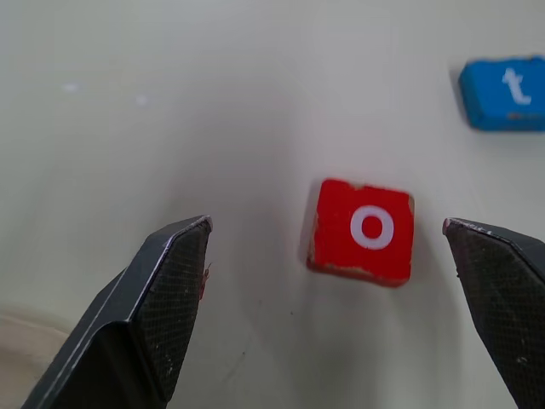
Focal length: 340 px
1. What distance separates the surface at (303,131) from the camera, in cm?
13.8 cm.
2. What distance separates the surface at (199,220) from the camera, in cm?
9.3 cm.
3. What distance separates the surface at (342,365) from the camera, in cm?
10.0 cm.
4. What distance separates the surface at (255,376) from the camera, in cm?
9.8 cm.
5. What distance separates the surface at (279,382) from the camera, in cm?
9.8 cm.
